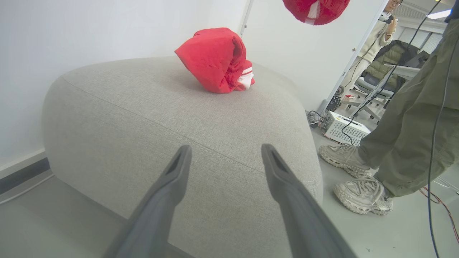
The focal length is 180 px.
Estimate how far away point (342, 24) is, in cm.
117.6
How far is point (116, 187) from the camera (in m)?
0.305
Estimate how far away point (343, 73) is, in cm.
125.0
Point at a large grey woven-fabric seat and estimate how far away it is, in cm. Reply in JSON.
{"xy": [179, 114], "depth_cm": 28.6}
